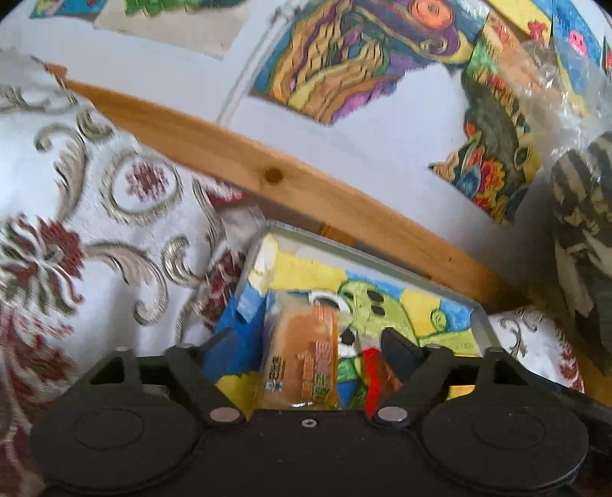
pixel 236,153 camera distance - 31 centimetres
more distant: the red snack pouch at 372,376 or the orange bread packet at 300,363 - the red snack pouch
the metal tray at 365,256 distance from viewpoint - 37 centimetres
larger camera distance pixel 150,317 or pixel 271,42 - pixel 271,42
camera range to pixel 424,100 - 36 centimetres
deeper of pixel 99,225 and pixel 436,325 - pixel 436,325
